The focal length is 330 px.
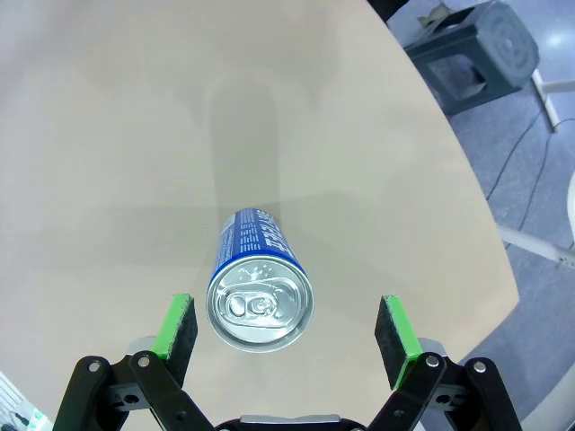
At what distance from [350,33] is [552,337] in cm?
236.2

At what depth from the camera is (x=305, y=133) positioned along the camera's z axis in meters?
0.266

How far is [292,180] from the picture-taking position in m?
0.273

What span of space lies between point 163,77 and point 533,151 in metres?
1.681

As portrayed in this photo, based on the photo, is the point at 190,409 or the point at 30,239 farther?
the point at 30,239

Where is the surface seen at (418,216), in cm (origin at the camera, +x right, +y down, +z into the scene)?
(12.5, -0.7, 29.6)

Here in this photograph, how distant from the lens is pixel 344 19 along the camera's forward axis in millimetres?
248

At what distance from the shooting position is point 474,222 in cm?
30.8

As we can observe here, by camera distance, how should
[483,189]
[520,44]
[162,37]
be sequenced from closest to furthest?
[162,37] < [520,44] < [483,189]

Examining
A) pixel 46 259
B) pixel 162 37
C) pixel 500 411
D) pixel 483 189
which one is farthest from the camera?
pixel 483 189

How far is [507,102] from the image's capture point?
3.894 feet

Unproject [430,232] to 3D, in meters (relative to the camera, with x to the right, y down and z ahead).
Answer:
(0.141, 0.008, 0.302)

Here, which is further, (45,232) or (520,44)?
(520,44)

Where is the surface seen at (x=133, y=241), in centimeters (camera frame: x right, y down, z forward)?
(-13.7, 1.6, 26.4)

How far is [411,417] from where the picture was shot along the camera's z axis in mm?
67

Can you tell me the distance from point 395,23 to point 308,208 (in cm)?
116.7

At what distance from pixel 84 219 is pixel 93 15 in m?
0.191

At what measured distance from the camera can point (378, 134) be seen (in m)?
0.275

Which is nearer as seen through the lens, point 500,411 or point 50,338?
point 500,411

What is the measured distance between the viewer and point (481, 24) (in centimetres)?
70.9

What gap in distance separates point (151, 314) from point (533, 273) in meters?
1.855

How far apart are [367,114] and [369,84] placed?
2.8 cm

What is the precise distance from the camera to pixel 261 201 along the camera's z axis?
27.3 cm
